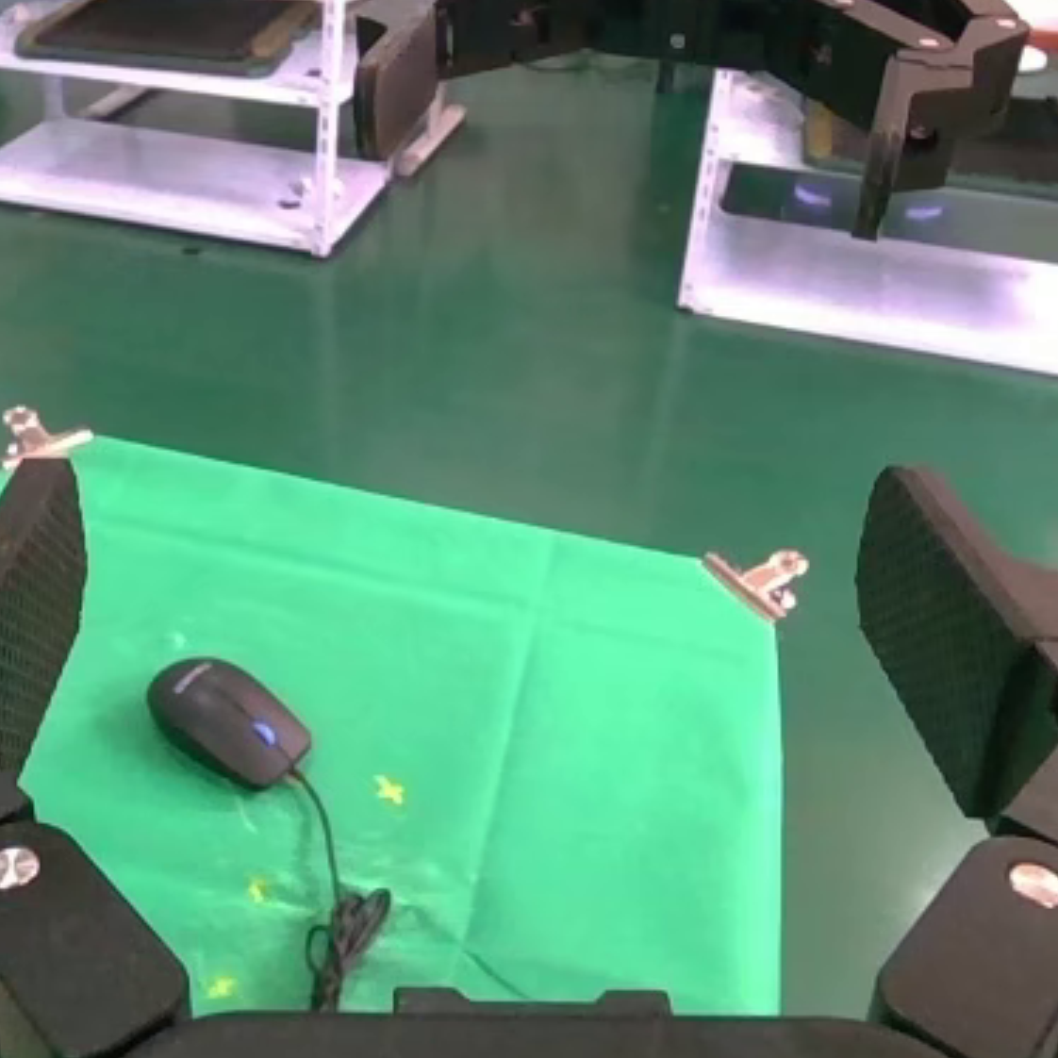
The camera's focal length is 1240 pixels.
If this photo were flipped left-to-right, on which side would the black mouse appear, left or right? right
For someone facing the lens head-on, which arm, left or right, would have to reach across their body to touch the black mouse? left
